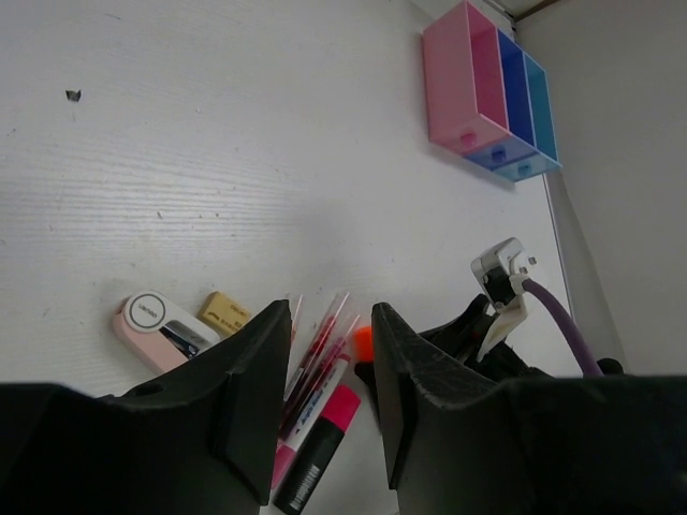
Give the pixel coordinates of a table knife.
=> not in frame
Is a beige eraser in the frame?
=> yep
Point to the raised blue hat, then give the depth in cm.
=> not in this picture
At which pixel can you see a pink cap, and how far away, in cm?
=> (340, 408), 35 cm
